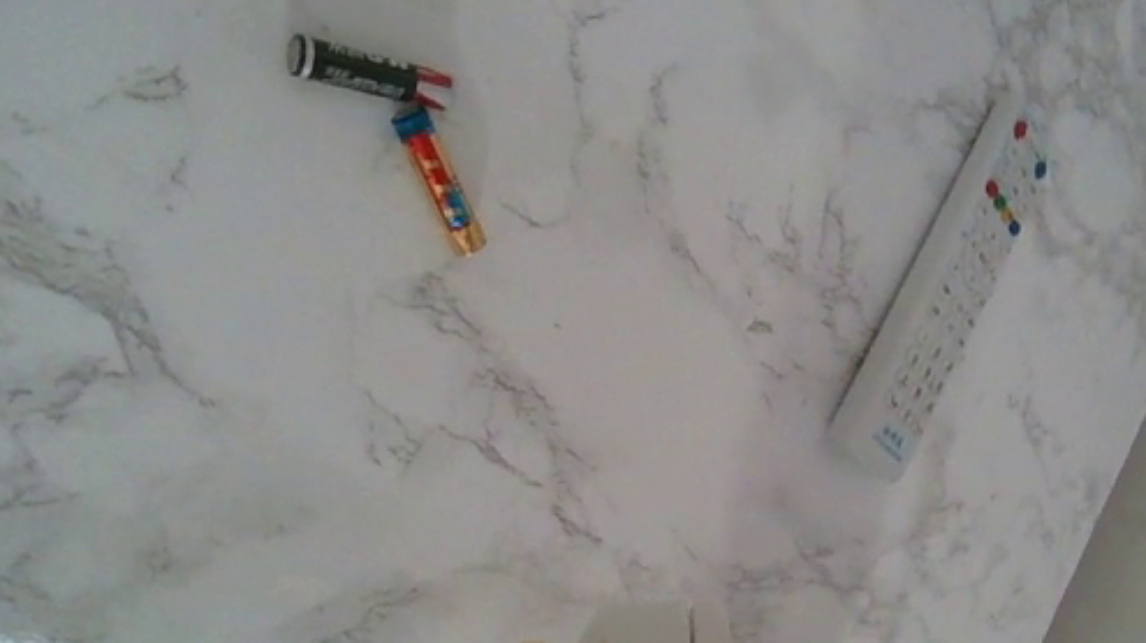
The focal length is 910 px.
How long is the white remote control at x=917, y=345, as best you can tell?
1: 17.9 cm
2: 29.2 cm
Answer:
1
how far between the white remote control at x=917, y=345 and the black battery at x=320, y=61
1: 27.3 cm
2: 59.5 cm
Answer:
1
The white remote control at x=917, y=345 and the black battery at x=320, y=61: which is further from the camera?
1: the white remote control
2: the black battery
Answer:
1
